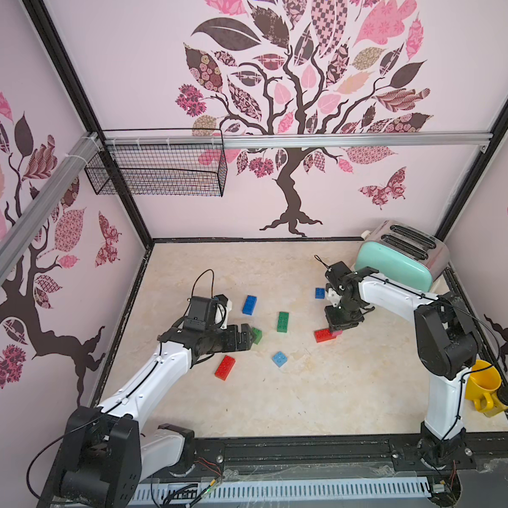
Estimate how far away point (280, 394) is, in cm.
85.5
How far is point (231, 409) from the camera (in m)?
0.831
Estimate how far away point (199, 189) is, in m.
0.883
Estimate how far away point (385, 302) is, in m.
0.647
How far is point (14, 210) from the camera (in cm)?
65.0
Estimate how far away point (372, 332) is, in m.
0.979
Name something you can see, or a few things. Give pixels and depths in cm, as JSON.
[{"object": "red lego brick", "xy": [223, 371], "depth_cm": 88.3}, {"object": "long green lego brick", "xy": [282, 317], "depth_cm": 100.0}, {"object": "long blue lego brick", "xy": [249, 308], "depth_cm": 101.4}]
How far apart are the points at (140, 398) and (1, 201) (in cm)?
50.9
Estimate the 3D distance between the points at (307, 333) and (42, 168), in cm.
82.4
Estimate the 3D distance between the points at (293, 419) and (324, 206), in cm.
75.1
